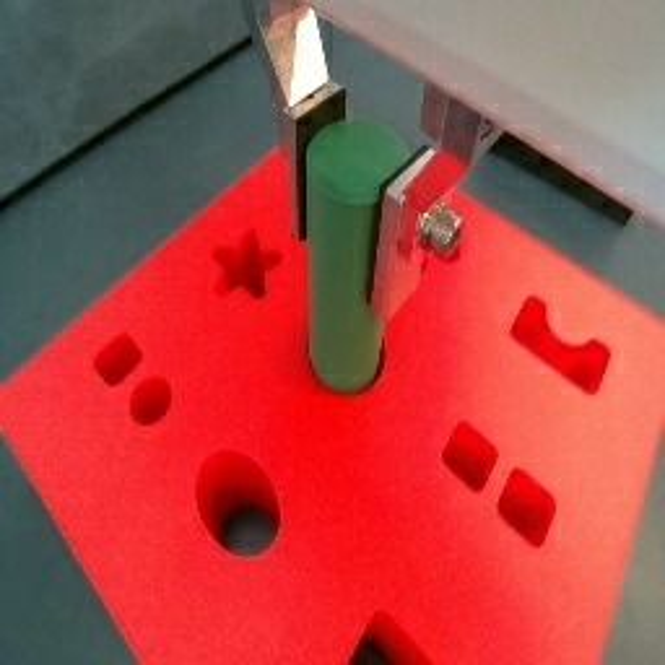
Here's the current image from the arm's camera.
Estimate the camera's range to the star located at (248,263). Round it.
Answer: 23 cm.
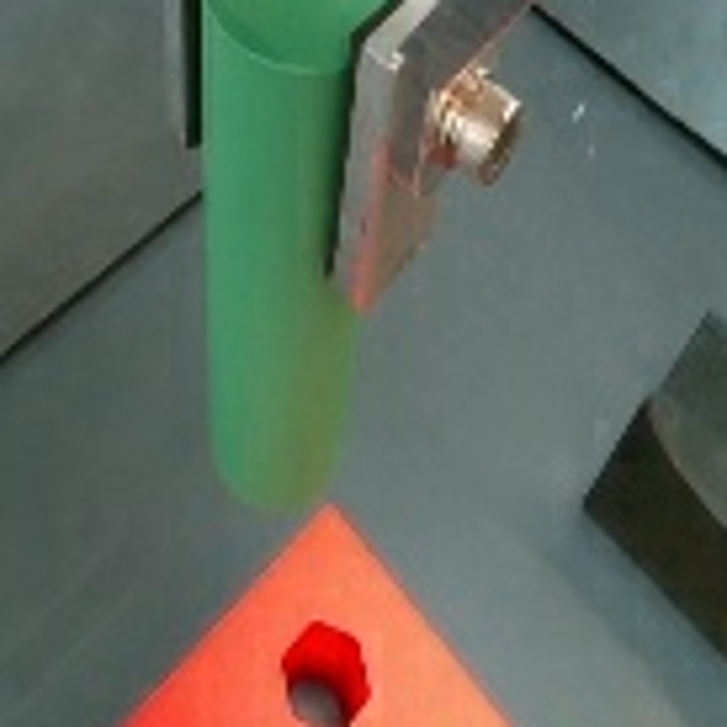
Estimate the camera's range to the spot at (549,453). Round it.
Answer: 45 cm.
